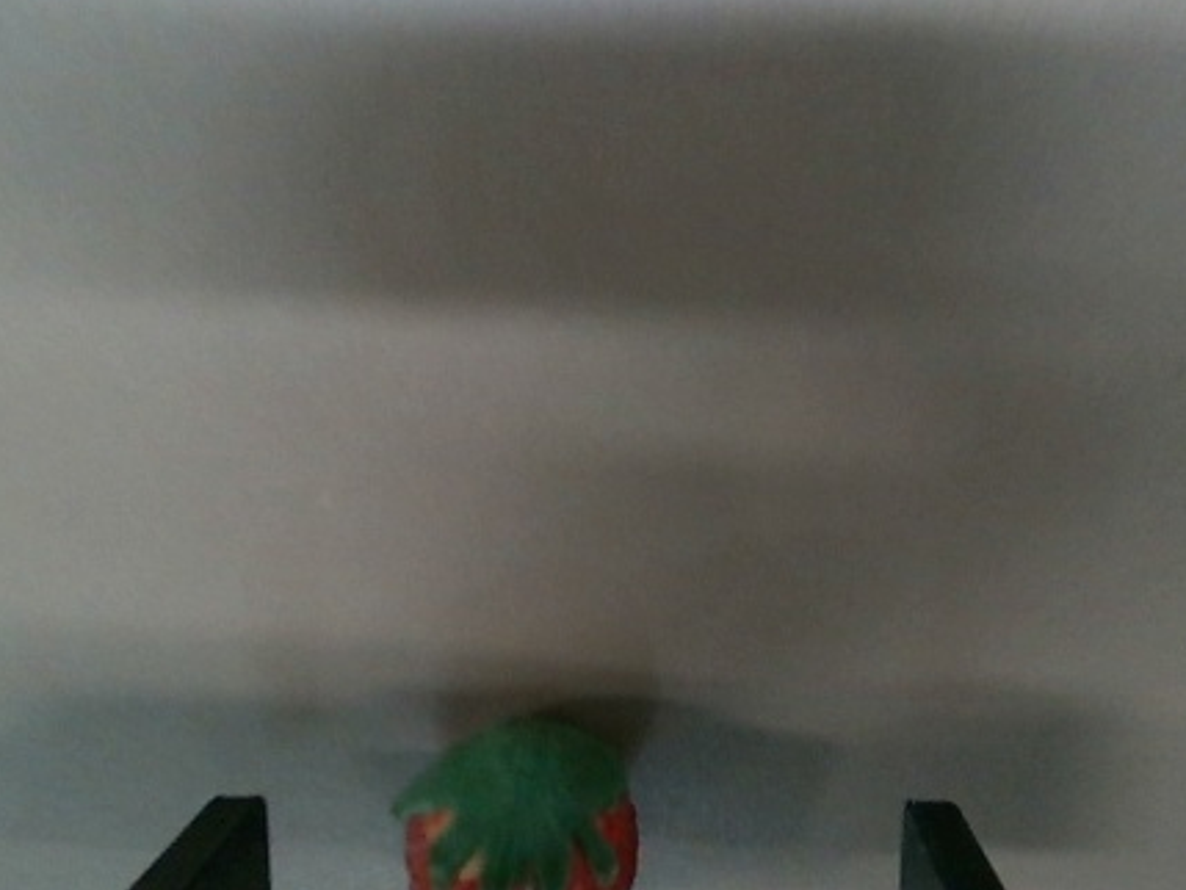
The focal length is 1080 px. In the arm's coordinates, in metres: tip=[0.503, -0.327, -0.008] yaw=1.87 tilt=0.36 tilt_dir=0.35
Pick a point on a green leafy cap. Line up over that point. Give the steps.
Green leafy cap: pixel (518, 872)
Where the gripper would land: (588, 823)
Offset right in the picture ≈ -0.008 m
Offset up in the picture ≈ 0.016 m, after correcting for the viewing angle (in raw pixels, the point is below the landing spot)
Picture right, in the arm's axes = (cos(yaw), sin(yaw)) = (cos(1.87), sin(1.87)) = (-0.295, 0.956)
Picture up, in the arm's axes = (-sin(yaw), cos(yaw)) = (-0.956, -0.295)
Move = offset right · picture right + offset up · picture up = -0.008 · (-0.295, 0.956) + 0.016 · (-0.956, -0.295) = (-0.013, -0.012) m
Target = tip + move = (0.503, -0.327) + (-0.013, -0.012) = (0.490, -0.339) m
Distance to move = √((-0.013)² + (-0.012)²) = 0.018 m
Lined up before the move (within 0.02 m)? 0.018 < 0.02, so yes
